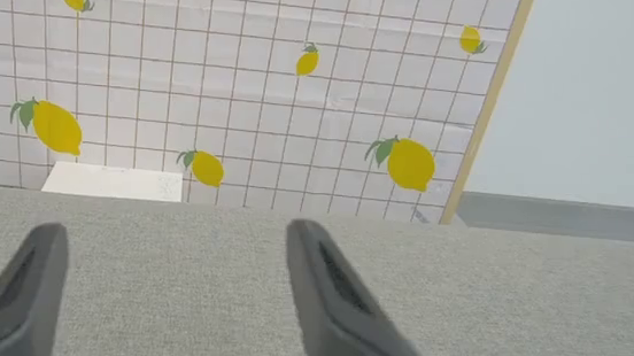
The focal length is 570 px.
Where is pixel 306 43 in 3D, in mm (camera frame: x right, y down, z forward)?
(-20, -206, 887)

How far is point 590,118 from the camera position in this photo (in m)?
1.270

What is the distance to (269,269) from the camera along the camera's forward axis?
0.362m

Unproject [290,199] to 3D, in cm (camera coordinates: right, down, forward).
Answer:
(-4.8, 3.6, 100.4)

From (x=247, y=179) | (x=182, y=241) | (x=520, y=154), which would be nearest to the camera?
(x=182, y=241)

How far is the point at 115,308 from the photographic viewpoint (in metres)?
0.291

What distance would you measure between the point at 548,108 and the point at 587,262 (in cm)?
82.4

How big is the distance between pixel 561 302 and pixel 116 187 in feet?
2.138

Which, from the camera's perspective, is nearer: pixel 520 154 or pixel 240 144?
pixel 240 144

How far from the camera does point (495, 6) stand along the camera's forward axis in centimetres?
92.3

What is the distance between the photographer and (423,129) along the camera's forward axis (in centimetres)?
99.3

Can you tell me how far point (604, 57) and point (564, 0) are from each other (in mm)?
148

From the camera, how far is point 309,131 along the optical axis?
95.6 cm

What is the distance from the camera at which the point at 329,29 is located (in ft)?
2.904

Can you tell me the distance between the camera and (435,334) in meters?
0.339

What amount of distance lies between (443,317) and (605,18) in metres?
0.998

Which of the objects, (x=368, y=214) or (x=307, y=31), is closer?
(x=307, y=31)

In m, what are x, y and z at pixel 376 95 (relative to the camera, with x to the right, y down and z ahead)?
(0.087, -0.130, 0.950)

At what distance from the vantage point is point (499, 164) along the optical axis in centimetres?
128.1

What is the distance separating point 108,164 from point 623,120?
1.006 metres

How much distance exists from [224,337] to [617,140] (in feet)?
3.949

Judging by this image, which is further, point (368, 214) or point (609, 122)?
point (609, 122)

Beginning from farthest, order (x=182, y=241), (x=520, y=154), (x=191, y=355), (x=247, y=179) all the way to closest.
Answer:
(x=520, y=154), (x=247, y=179), (x=182, y=241), (x=191, y=355)
